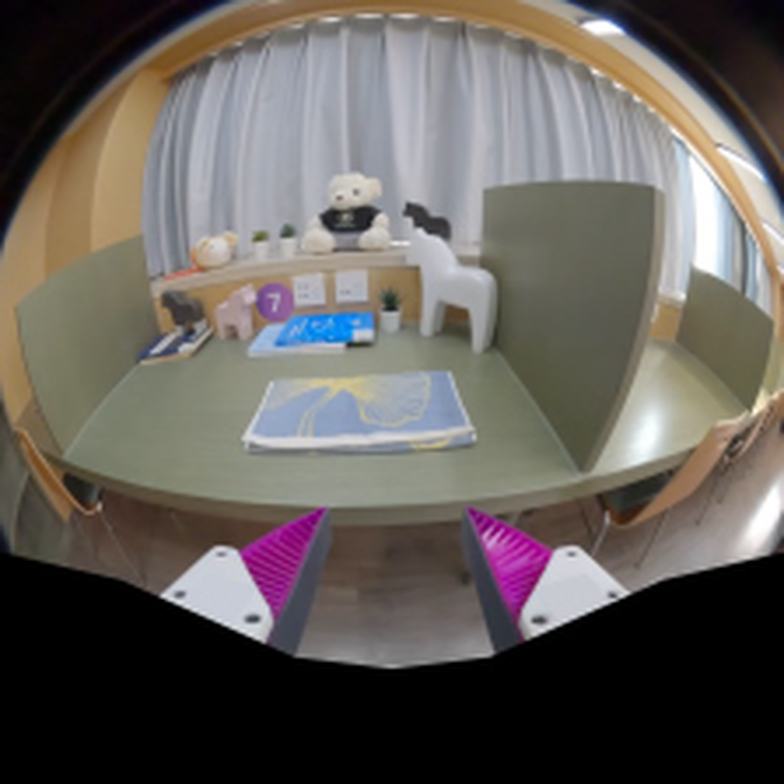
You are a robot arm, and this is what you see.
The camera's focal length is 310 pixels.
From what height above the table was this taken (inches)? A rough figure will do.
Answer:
12 inches
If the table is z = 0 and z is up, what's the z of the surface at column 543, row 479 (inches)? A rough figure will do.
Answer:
0 inches
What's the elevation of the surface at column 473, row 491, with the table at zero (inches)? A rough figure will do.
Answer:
0 inches
